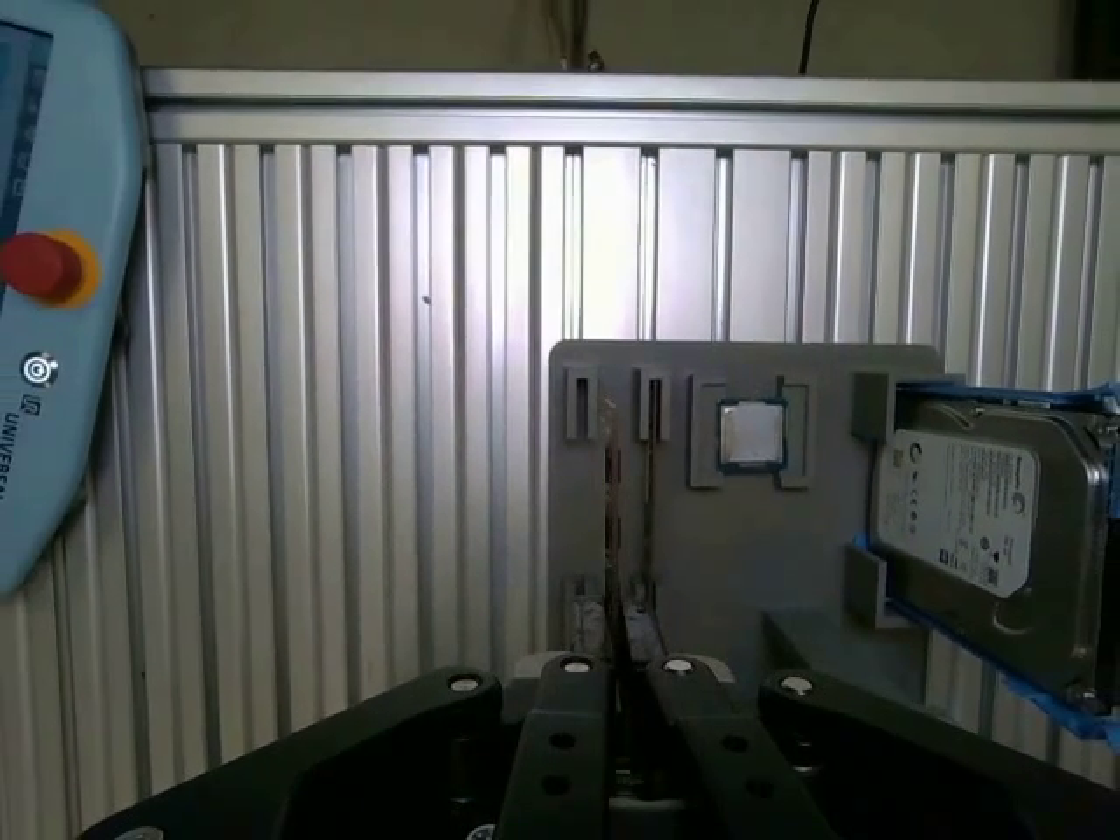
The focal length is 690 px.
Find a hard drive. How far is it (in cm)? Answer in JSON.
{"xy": [993, 494], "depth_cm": 26.7}
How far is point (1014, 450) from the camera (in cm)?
25.5
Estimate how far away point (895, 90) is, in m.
0.35
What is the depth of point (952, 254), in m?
0.36
